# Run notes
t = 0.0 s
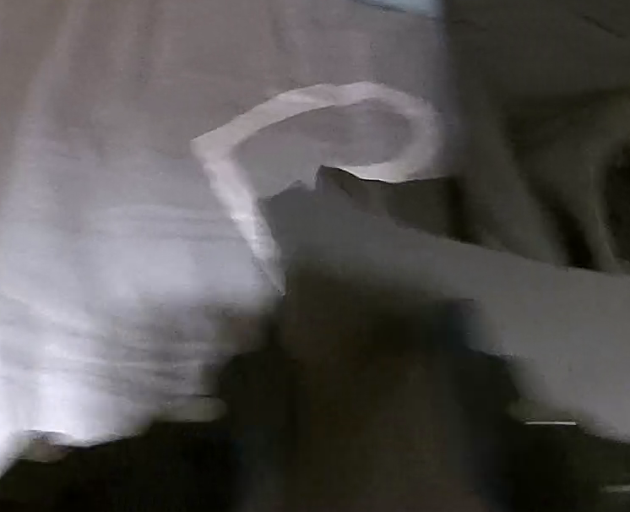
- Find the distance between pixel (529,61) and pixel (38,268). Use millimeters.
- 246 millimeters
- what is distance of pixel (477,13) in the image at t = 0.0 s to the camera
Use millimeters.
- 264 millimeters
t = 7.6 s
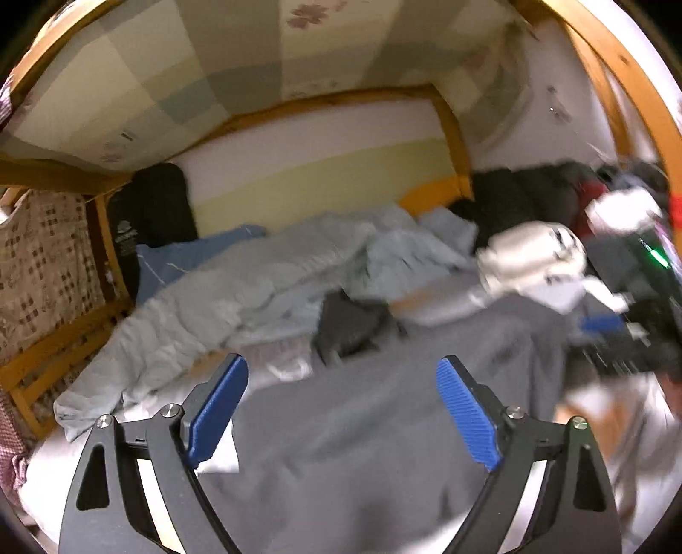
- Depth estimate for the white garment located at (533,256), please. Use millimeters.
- 476 millimeters
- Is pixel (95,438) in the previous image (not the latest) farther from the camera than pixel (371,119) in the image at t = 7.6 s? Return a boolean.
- false
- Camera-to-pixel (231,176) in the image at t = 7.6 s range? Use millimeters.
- 1139 millimeters
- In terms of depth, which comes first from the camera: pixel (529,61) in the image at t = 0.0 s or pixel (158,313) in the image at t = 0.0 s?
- pixel (158,313) in the image at t = 0.0 s
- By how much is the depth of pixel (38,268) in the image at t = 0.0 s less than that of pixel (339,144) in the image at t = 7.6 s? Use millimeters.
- 1038 millimeters
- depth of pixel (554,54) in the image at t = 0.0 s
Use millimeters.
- 237 millimeters
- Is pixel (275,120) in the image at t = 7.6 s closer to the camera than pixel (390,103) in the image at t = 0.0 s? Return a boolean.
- false
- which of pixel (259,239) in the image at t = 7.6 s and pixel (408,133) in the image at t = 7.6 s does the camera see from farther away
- pixel (408,133) in the image at t = 7.6 s
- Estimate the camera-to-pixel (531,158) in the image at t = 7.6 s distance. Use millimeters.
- 854 millimeters
